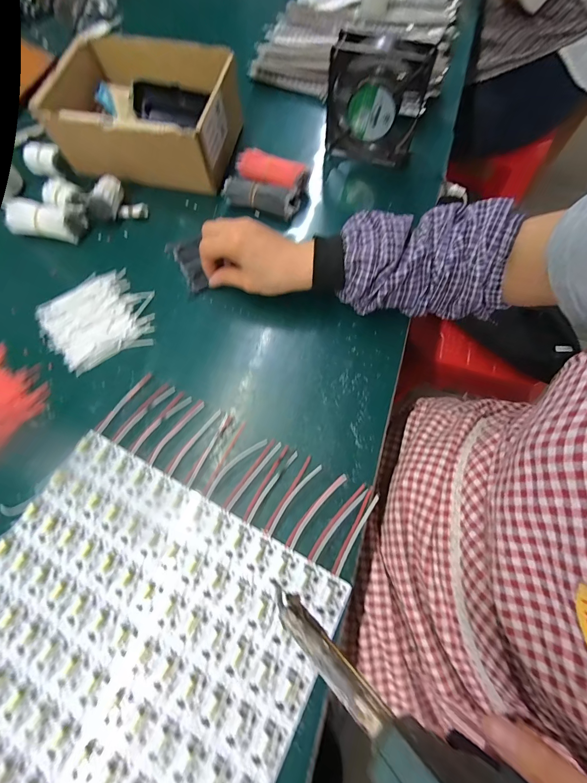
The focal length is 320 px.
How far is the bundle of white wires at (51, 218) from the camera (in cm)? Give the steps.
Edges: (4, 213), (88, 227)
Real size ≈ 11.3 cm
Apparent size = √((88 - 4)² + (227 - 213)²) = 85 px
Distance from the camera = focal length × real size / apparent size = 320 × 11.3 / 85 = 42.5 cm
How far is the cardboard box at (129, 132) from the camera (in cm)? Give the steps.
Edges: (31, 113), (243, 115)
Real size ≈ 29.8 cm
Apparent size = √((243 - 31)² + (115 - 113)²) = 212 px
Distance from the camera = focal length × real size / apparent size = 320 × 29.8 / 212 = 45.0 cm
